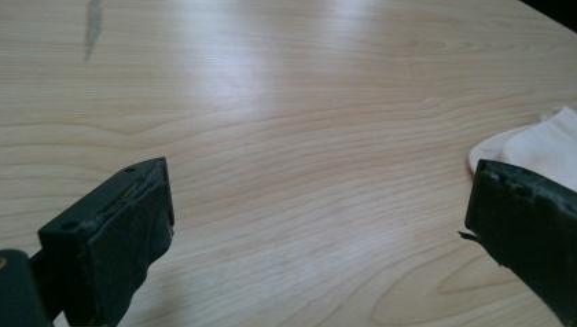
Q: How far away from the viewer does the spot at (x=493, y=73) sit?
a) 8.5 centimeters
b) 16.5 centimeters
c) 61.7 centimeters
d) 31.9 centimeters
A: d
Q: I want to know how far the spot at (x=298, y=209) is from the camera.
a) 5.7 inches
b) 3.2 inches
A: a
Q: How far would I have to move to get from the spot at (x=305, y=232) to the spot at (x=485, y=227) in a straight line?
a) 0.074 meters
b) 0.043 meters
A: a
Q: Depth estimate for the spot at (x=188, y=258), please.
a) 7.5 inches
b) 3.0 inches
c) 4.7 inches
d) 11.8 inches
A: c
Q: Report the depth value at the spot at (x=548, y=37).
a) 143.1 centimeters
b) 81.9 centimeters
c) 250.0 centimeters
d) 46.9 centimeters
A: d
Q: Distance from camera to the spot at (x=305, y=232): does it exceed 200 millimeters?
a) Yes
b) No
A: b
